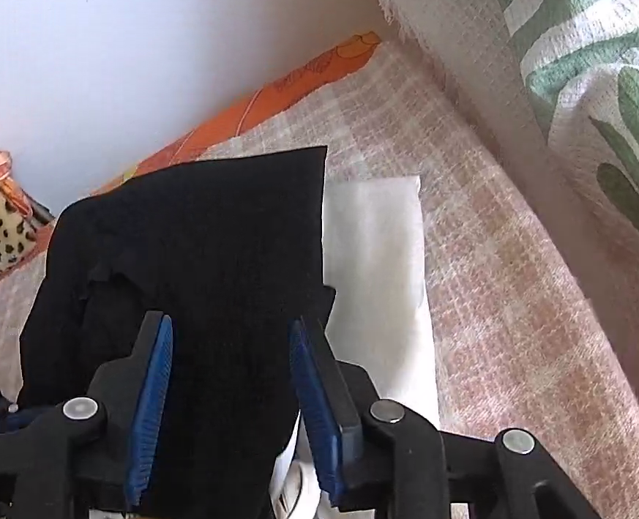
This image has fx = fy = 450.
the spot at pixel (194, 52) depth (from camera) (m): 0.46
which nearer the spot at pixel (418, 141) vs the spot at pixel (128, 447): spot at pixel (128, 447)
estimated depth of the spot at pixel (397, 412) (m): 0.08
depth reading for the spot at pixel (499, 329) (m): 0.22
